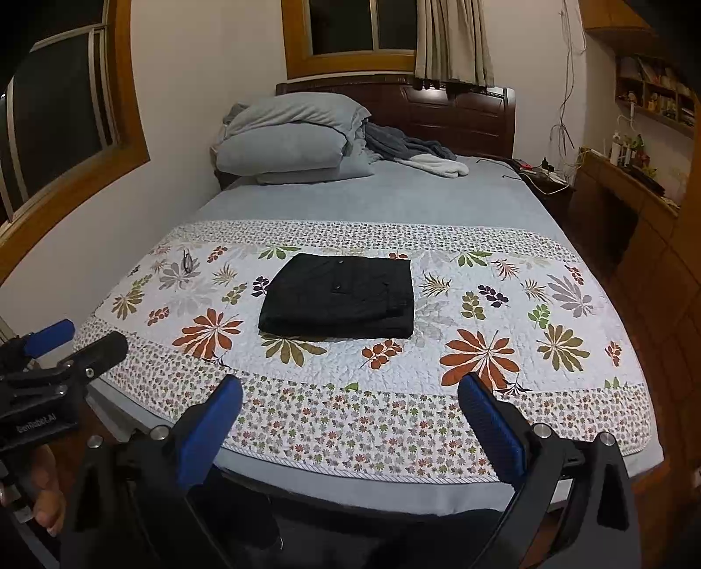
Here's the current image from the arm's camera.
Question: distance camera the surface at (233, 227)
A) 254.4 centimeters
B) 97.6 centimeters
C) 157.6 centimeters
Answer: B

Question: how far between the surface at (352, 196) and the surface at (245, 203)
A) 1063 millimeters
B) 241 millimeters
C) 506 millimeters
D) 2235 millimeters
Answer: C

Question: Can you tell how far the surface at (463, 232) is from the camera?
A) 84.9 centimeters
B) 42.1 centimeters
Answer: A

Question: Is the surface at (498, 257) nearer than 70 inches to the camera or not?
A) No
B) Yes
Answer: B

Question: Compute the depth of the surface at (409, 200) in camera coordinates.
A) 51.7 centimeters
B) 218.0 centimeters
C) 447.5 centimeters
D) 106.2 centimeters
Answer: D

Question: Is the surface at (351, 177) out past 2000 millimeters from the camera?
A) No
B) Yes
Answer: A

